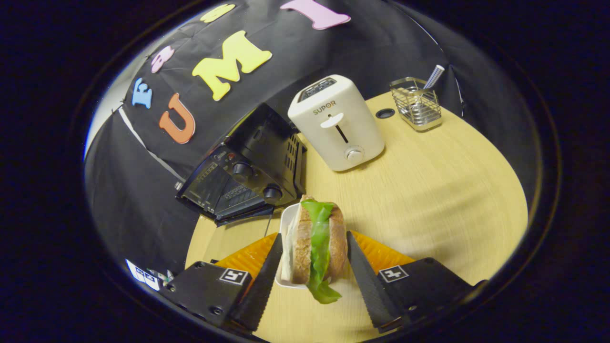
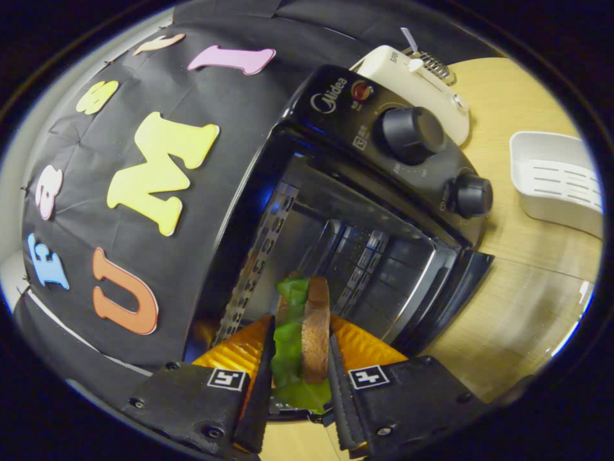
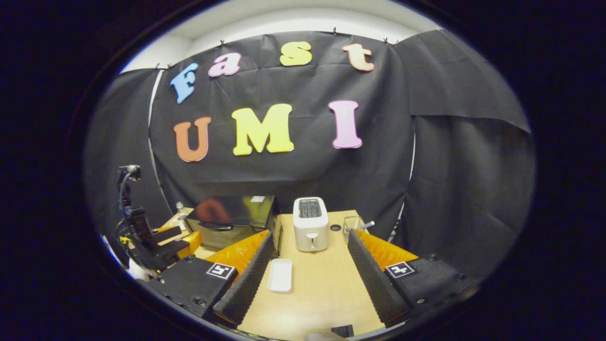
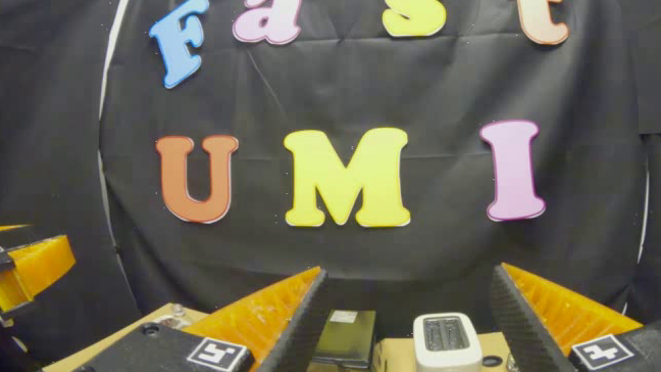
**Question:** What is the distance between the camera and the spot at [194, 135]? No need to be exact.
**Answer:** 1.01 m

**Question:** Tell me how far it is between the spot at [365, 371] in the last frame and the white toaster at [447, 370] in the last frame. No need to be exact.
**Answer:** 0.14 m

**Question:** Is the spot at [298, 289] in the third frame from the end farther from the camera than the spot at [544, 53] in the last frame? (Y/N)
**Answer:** N

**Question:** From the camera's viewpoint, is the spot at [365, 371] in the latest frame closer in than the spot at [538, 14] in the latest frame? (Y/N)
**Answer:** Y

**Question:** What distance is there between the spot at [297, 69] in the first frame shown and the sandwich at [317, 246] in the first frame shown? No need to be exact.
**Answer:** 0.61 m

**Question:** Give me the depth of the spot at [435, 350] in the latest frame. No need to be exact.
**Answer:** 0.53 m

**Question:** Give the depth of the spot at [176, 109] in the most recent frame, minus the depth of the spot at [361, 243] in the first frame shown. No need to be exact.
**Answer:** 0.91 m

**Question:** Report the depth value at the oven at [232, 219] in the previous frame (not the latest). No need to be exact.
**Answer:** 0.45 m

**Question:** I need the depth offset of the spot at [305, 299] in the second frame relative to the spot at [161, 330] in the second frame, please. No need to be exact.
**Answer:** -0.36 m

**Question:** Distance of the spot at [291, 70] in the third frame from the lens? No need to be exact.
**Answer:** 0.70 m

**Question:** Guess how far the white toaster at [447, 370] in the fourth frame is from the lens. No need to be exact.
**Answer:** 0.47 m

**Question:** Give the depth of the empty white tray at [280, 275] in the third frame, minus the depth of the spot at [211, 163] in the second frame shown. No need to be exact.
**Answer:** -0.08 m

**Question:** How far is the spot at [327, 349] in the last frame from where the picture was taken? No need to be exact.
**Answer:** 0.54 m

